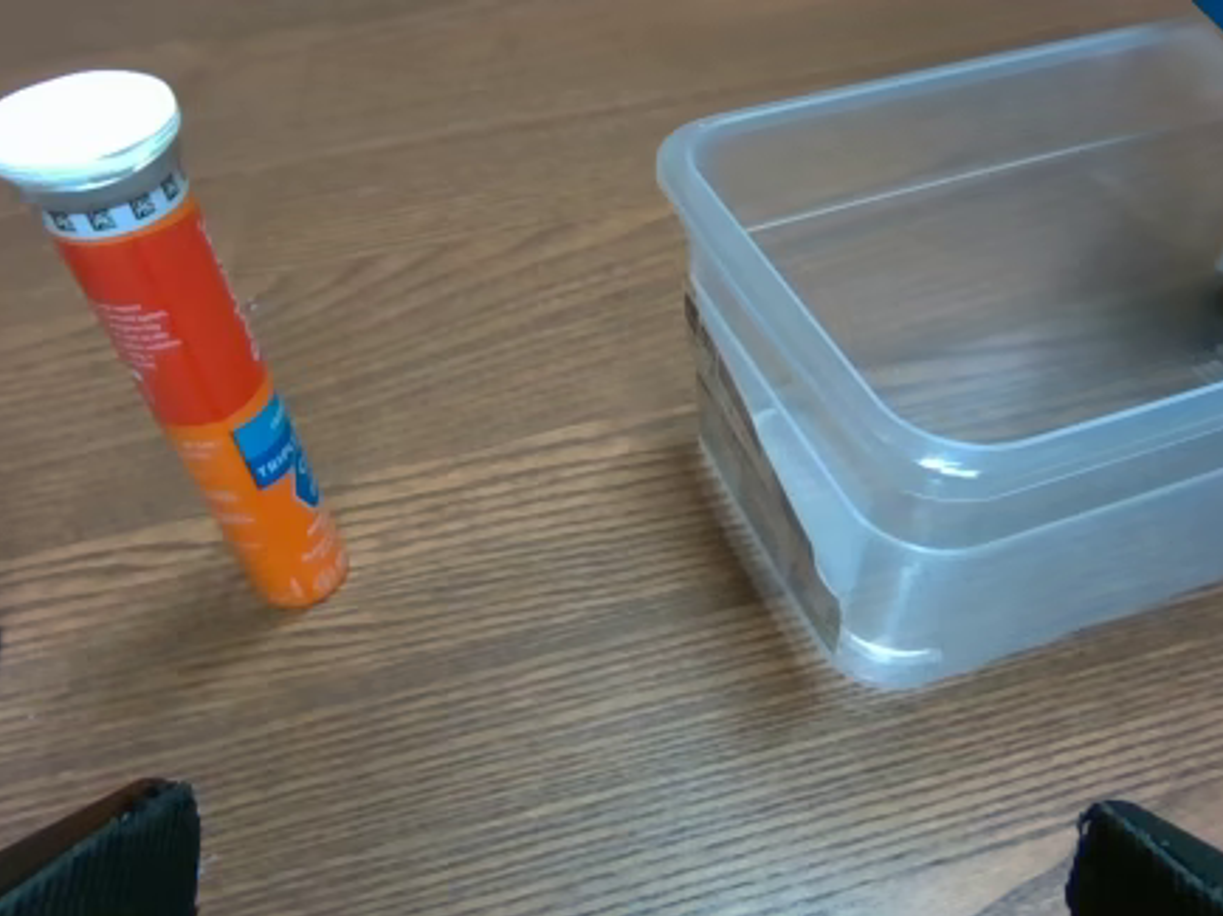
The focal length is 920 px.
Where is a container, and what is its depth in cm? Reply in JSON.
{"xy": [1001, 271], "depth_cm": 35.2}
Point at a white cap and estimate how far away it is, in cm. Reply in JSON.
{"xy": [80, 128], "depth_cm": 15.9}
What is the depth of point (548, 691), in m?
0.241
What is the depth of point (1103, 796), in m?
0.219
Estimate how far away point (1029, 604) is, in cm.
22.7
